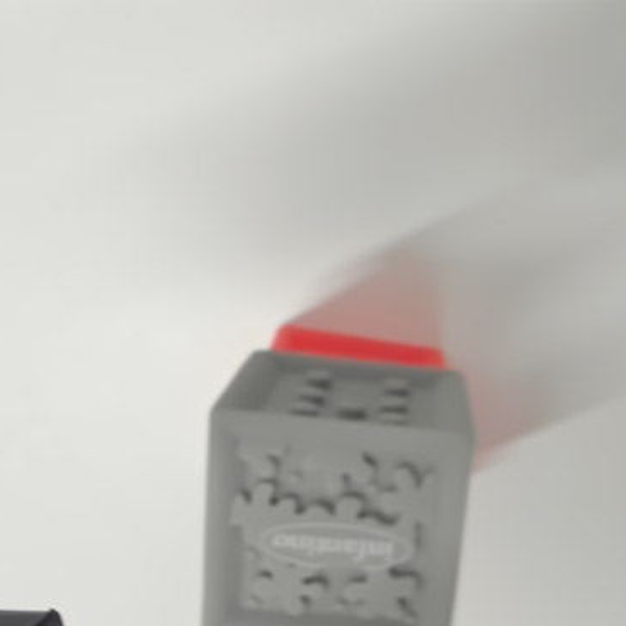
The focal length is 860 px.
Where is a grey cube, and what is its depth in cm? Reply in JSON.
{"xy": [335, 511], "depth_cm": 18.5}
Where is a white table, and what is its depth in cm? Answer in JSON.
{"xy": [55, 221], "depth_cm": 27.1}
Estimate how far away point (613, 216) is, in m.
0.27
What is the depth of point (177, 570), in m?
0.31
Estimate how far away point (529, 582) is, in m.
0.31
